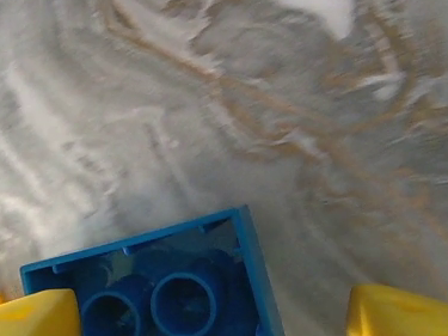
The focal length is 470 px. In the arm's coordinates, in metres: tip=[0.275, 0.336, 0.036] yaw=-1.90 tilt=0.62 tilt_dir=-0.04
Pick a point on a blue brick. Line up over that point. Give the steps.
Blue brick: pixel (154, 306)
Spot straight below the gripper: (216, 307)
Error right in the image ≈ -0.013 m
Error up in the image ≈ 0.000 m
Image right, in the arm's axes = (cos(yaw), sin(yaw)) = (cos(-1.90), sin(-1.90)) = (-0.323, -0.946)
Image up, in the arm's axes = (-sin(yaw), cos(yaw)) = (0.946, -0.323)
Move = error right × image right + error up × image up = -0.013 × (-0.323, -0.946) + 0.000 × (0.946, -0.323) = (0.004, 0.012) m
Target = tip + move = (0.275, 0.336) + (0.004, 0.012) = (0.279, 0.348) m
Distance to move = √(0.004² + 0.012²) = 0.013 m
Lined up already (within 0.02 m)? 0.013 < 0.02, so yes
